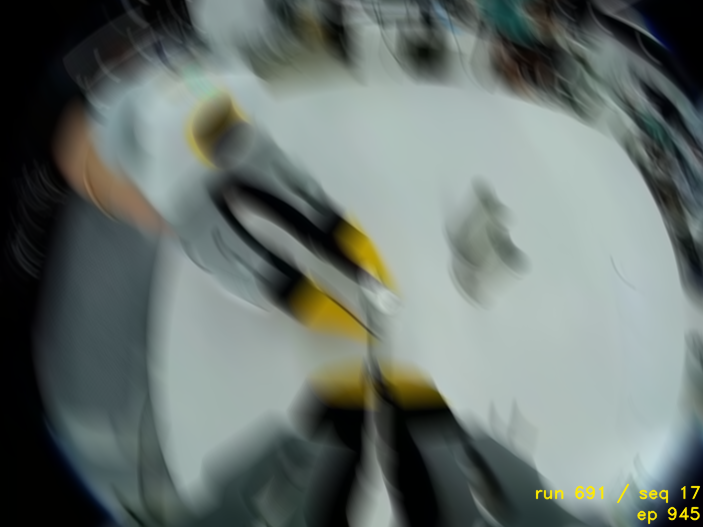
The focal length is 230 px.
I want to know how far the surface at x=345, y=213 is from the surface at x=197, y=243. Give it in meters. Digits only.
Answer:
0.140
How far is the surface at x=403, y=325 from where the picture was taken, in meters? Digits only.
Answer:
0.173
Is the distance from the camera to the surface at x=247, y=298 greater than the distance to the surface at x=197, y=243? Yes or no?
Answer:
yes
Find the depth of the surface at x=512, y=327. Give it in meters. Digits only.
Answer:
0.166
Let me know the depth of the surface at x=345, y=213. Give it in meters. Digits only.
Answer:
0.214
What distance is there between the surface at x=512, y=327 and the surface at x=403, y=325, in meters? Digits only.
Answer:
0.096
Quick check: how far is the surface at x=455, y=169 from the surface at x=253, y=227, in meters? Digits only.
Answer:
0.227
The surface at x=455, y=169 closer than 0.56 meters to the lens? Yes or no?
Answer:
yes
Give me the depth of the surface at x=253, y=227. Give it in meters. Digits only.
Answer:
0.213
